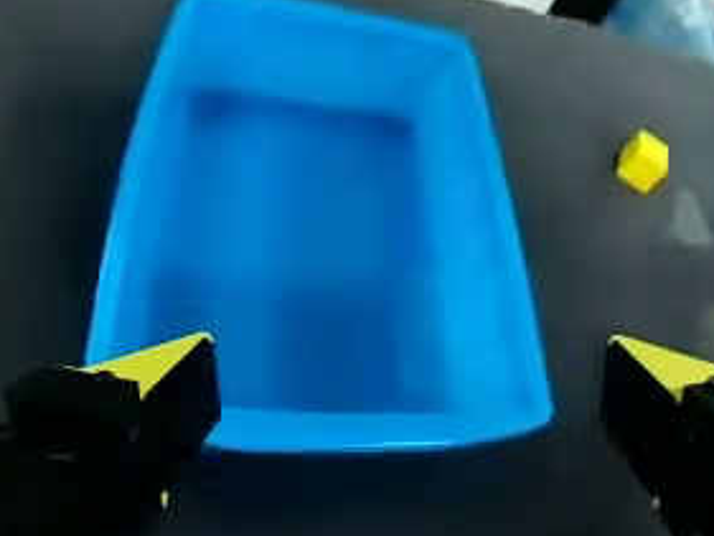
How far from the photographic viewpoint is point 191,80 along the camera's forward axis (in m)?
0.299

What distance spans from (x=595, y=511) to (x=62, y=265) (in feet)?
0.999

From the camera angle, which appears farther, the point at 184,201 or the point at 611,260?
the point at 611,260

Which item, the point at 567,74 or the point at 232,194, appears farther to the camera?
the point at 567,74

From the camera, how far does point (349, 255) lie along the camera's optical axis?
28.7 cm

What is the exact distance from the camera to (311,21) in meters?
0.272

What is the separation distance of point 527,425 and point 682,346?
20.2 centimetres

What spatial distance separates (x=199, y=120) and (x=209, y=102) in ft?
0.051

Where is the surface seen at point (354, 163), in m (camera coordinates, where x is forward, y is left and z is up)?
(0.316, 0.002, 0.062)

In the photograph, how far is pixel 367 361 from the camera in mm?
262

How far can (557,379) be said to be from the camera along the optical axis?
28.8 cm

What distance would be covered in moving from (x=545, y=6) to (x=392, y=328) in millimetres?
1768

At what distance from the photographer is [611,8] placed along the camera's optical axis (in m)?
1.749

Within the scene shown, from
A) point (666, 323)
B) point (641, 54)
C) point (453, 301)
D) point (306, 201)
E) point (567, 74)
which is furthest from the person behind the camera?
point (641, 54)

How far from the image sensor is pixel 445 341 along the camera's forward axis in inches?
10.78

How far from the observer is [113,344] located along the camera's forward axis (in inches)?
6.81

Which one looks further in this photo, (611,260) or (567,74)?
(567,74)

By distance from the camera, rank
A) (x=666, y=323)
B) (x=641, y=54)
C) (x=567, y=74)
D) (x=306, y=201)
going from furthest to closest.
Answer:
1. (x=641, y=54)
2. (x=567, y=74)
3. (x=666, y=323)
4. (x=306, y=201)

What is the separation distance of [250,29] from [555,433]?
28.1 centimetres

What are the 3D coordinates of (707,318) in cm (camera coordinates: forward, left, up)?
(33.9, -25.7, -5.1)

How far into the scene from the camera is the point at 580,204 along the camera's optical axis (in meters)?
0.358

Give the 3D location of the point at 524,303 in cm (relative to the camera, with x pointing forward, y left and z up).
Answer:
(21.7, -6.9, -1.7)

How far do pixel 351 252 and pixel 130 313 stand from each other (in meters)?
0.127
